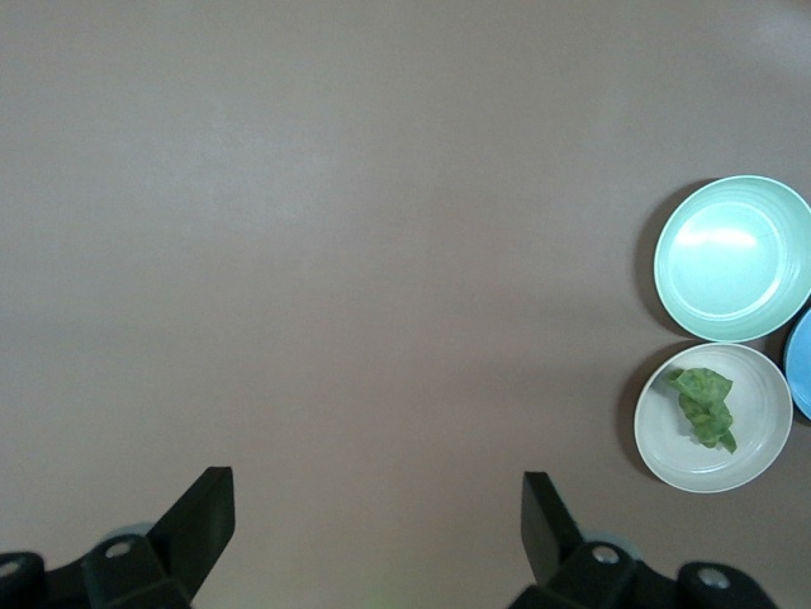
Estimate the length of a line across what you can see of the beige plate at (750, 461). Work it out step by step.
Actual span ≈ 19.5 cm
Edges: (713, 344), (713, 492)
Apparent span = 492 - 344 = 148 px
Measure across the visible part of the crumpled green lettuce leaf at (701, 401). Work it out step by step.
Actual span ≈ 10.3 cm
Edges: (699, 367), (704, 446)
Apparent span = sqrt((704 - 699)^2 + (446 - 367)^2) = 79 px
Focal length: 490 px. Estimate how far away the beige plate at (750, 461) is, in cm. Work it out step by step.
Distance = focal length * actual span / apparent span = 490 * 19.5 / 148 = 64.6 cm
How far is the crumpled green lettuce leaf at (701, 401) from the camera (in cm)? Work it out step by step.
Distance = focal length * actual span / apparent span = 490 * 10.3 / 79 = 63.9 cm
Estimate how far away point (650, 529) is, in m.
0.656
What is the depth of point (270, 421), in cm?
63.6
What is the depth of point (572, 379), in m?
0.627
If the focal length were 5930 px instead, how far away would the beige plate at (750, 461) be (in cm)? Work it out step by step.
Distance = focal length * actual span / apparent span = 5930 * 19.5 / 148 = 781.3 cm
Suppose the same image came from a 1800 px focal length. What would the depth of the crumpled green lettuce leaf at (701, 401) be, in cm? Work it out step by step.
Distance = focal length * actual span / apparent span = 1800 * 10.3 / 79 = 234.7 cm
